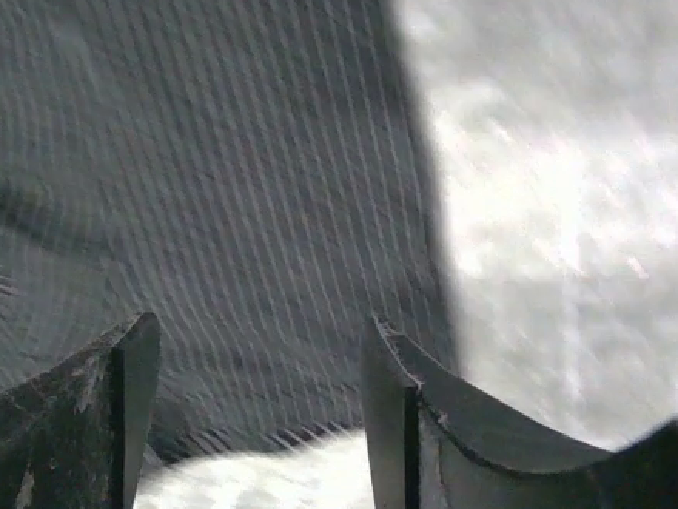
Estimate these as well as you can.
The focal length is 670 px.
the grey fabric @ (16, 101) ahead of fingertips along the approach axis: 10.5 centimeters.
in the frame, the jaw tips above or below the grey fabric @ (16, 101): Below.
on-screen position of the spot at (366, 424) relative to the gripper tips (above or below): Below.
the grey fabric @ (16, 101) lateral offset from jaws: 8.8 centimeters left.
